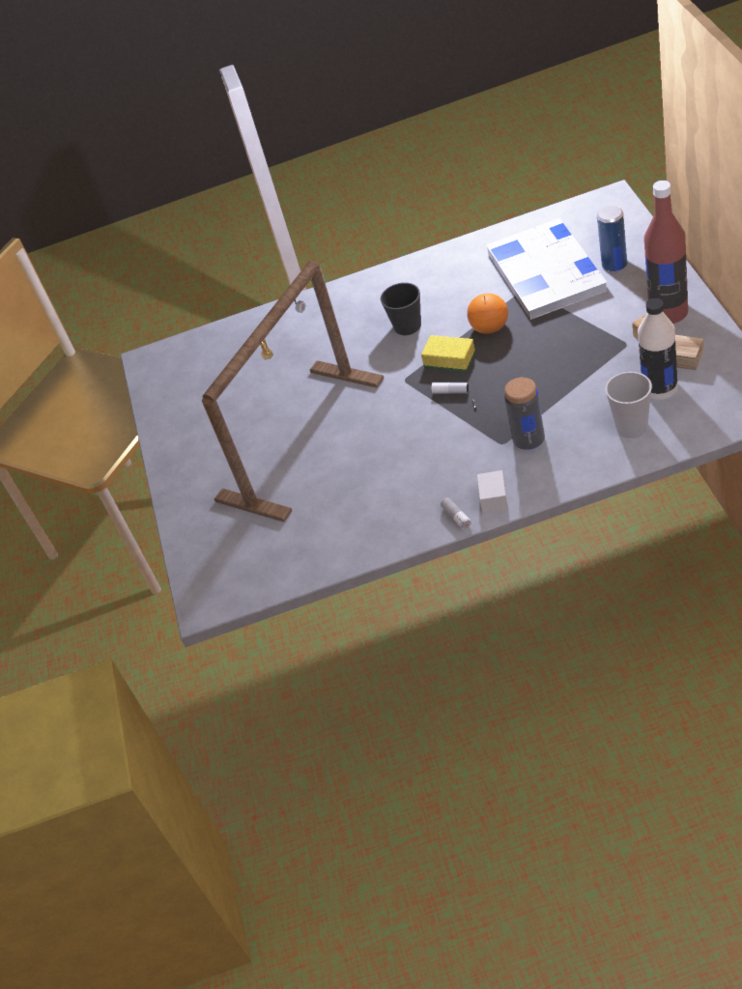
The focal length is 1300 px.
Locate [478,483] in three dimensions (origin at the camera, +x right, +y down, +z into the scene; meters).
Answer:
(0.192, -0.020, 2.320)

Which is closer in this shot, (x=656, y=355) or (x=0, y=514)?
(x=656, y=355)

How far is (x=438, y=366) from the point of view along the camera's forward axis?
102.06 inches

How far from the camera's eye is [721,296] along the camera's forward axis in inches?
112.07

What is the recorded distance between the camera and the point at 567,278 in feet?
8.739

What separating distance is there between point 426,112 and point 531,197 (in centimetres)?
73.8

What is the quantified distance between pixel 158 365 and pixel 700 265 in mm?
1222

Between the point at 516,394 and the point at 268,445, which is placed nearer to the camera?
the point at 516,394

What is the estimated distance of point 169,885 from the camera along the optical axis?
251.9 centimetres

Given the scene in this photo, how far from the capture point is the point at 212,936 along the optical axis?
270.1 centimetres

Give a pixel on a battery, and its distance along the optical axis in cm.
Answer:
(449, 387), 253.0 cm

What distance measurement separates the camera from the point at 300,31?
15.006 ft

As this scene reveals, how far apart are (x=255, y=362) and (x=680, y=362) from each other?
0.874 meters

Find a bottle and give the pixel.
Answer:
(658, 351)

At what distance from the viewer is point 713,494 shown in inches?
134.53

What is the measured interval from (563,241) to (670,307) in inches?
13.16

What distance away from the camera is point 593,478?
7.624 ft

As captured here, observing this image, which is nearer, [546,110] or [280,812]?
[280,812]

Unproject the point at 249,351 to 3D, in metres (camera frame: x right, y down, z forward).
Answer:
(-0.215, -0.254, 2.302)
